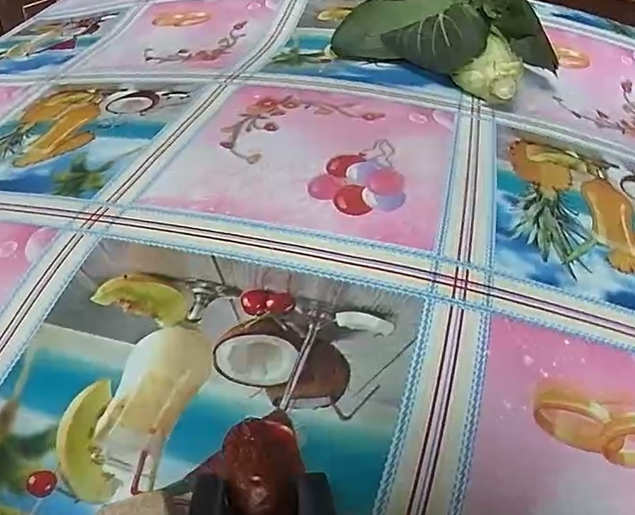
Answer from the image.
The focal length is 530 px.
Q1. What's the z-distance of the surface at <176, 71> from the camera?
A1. around 32.6 cm

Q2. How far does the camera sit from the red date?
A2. around 11.3 cm

